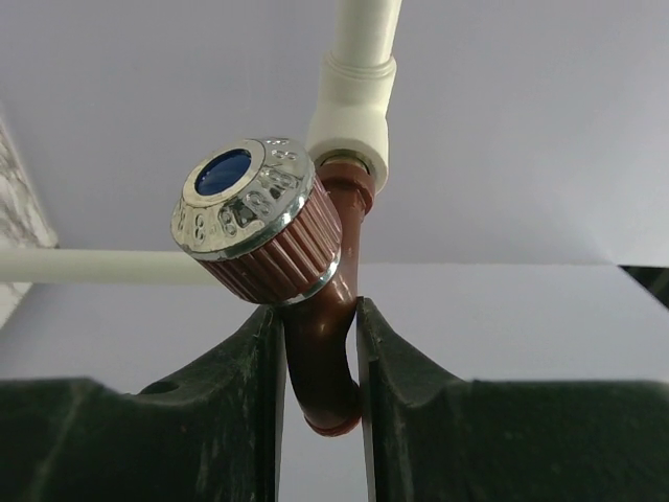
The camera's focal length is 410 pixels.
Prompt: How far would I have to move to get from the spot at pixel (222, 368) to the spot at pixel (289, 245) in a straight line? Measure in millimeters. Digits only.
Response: 31

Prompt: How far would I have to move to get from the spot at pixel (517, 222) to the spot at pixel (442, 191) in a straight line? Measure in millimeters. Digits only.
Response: 149

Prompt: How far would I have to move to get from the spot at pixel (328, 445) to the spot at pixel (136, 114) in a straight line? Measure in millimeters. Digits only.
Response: 462

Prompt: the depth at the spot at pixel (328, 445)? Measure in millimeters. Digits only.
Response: 458

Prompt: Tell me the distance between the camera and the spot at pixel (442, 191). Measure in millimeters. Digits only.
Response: 615

